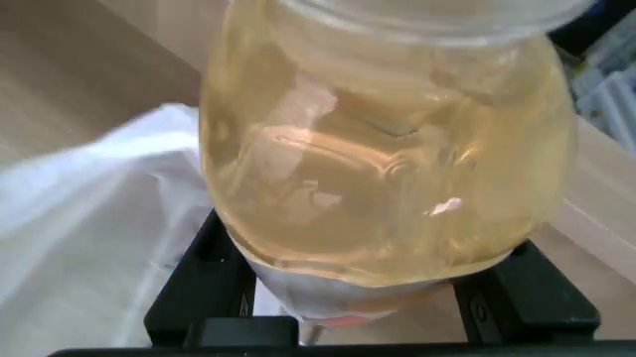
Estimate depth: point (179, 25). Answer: 0.355 m
